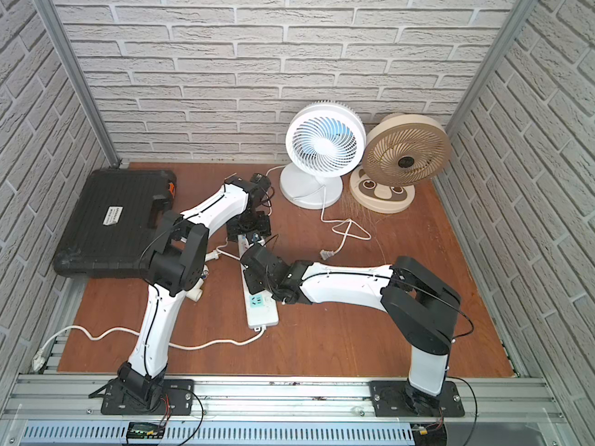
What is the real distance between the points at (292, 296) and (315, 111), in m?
0.483
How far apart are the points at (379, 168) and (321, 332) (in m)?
0.487
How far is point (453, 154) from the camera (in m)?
1.142
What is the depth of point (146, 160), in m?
1.254
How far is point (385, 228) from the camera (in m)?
1.053
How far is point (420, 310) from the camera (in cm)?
48.0
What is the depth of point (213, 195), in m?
0.706
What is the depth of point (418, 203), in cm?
111.5
